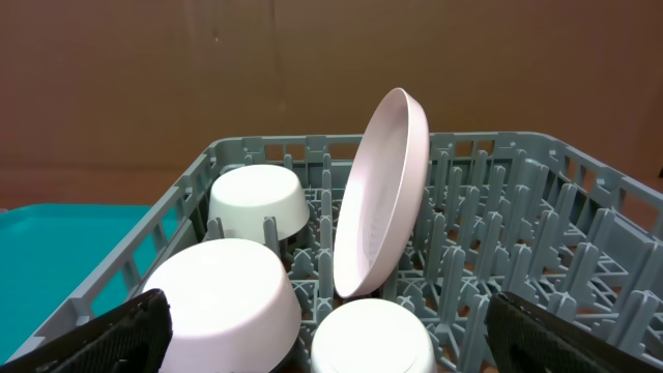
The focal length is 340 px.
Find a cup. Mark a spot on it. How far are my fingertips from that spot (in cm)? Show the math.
Where the fingertips would meet: pixel (327, 308), depth ~ 9.5 cm
Cup: pixel (371, 337), depth ~ 15.6 cm
Ahead = object depth - fingertip depth = 15.6 - 9.5 = 6.1 cm
Right of the fingertips ~ 2.0 cm
Down from the fingertips ~ 3.6 cm
Straight-line distance = sqrt(ahead**2 + right**2 + down**2) = sqrt(6.1**2 + 2.0**2 + 3.6**2) = 7.4 cm
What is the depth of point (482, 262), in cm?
33.1
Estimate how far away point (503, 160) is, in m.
0.502
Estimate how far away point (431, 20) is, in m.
0.515
